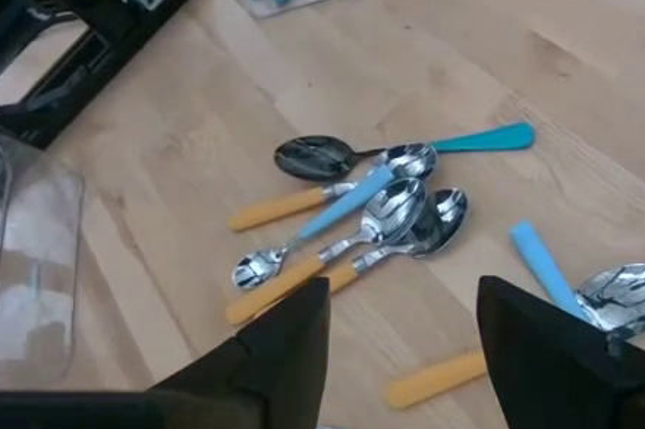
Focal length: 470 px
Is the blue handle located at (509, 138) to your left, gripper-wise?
No.
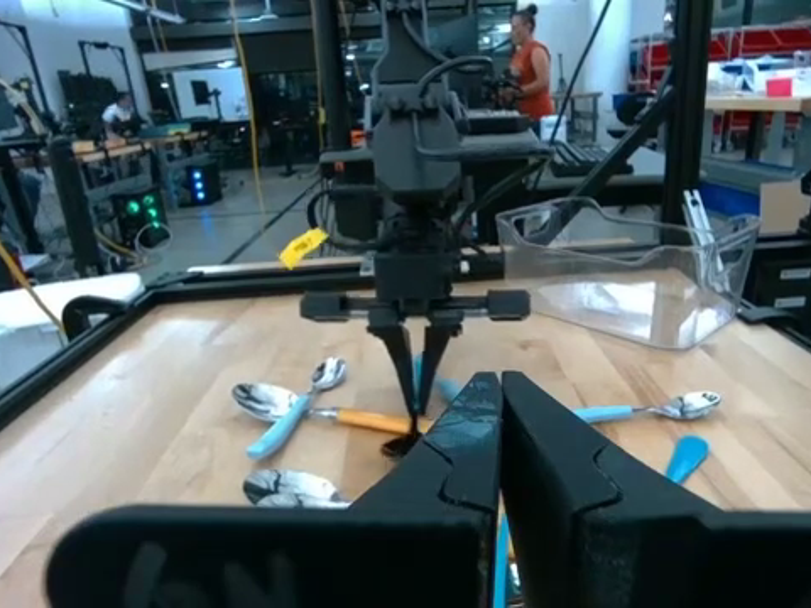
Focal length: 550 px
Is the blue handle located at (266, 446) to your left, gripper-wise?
Yes.
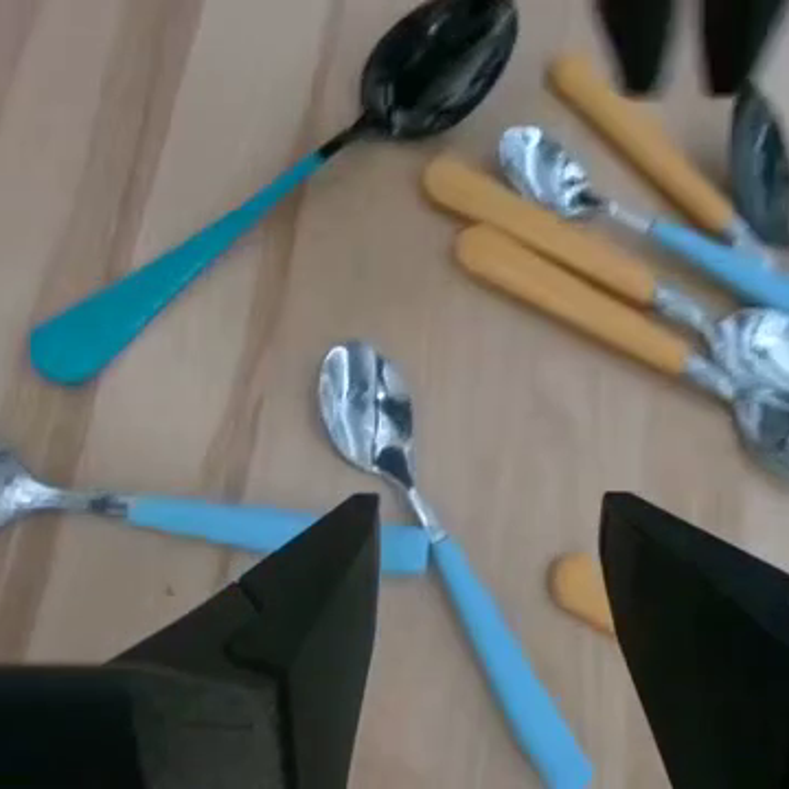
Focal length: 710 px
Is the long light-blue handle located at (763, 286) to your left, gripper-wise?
No.
